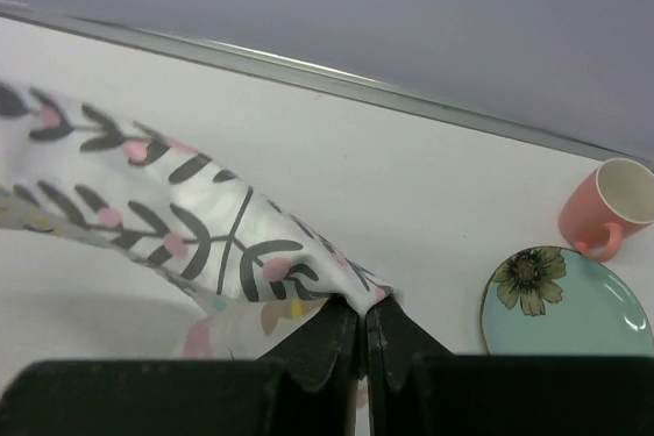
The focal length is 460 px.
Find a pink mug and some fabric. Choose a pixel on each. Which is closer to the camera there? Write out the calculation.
Pink mug: pixel (619, 199), depth ≈ 53.1 cm
Fabric: pixel (84, 174), depth ≈ 14.3 cm
Depths: 14.3 < 53.1
Closer: fabric
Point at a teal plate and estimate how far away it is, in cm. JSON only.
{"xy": [553, 300], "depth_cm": 52.4}
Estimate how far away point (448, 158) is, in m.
0.602
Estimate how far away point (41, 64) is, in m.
0.580
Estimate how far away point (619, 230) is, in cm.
48.1
